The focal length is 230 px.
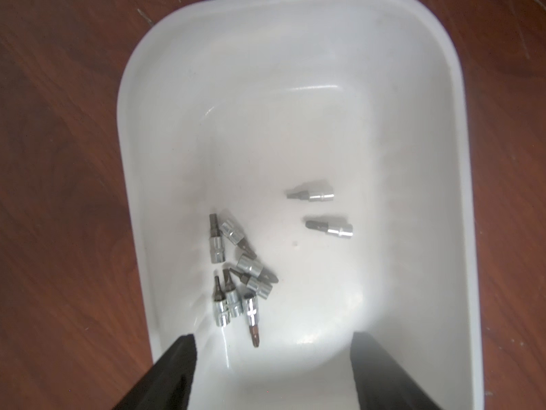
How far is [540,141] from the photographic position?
0.561ft

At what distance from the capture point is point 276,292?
18.0 centimetres

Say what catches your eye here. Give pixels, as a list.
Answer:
- storage box [414, 169]

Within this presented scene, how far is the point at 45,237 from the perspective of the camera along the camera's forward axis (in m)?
0.186

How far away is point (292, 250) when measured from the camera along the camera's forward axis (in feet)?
0.585

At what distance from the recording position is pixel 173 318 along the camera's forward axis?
0.141 meters

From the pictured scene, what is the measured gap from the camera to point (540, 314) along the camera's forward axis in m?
0.177

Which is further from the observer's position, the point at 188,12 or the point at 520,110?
the point at 520,110

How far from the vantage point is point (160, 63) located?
0.124 meters

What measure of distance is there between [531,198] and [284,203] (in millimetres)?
190

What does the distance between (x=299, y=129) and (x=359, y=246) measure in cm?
9.5

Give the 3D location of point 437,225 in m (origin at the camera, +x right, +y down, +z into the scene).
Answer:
(0.107, 0.012, 0.147)

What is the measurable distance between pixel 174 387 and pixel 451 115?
0.595 ft

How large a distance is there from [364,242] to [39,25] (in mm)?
295

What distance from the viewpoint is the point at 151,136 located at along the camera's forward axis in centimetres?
13.9

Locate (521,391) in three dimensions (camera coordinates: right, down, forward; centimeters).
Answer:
(20.3, 14.1, 18.0)

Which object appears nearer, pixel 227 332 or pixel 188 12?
pixel 188 12
